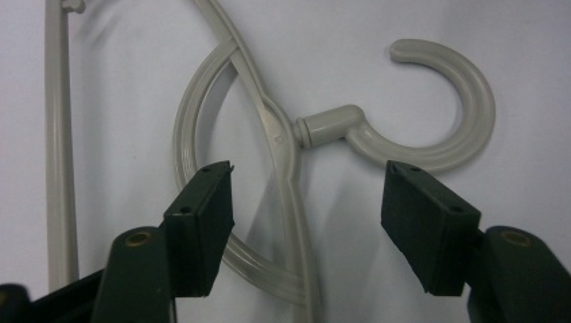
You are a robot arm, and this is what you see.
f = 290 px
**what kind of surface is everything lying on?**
it's all lying on a plain, pale, smooth surface.

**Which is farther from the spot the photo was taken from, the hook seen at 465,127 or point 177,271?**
hook seen at 465,127

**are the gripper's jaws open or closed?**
open

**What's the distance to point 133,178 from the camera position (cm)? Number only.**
14.0

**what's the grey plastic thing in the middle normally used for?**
it's normally used for hanging up clothes.

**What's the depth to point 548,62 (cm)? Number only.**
12.5

